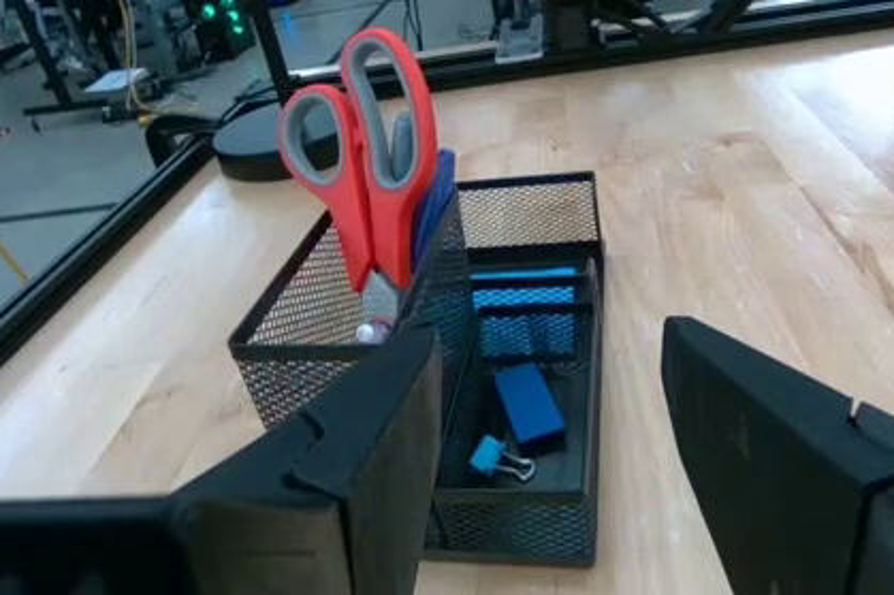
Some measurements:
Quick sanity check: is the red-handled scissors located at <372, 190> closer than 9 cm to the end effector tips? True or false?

false

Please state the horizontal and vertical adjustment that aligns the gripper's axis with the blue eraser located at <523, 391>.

0.7 cm right, then 12.4 cm down

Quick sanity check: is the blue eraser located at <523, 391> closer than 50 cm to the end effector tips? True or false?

true

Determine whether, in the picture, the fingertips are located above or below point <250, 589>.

above

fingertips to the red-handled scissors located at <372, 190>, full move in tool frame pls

5.5 cm left, then 2.7 cm down, then 16.4 cm forward

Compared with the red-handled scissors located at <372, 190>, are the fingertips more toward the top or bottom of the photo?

bottom

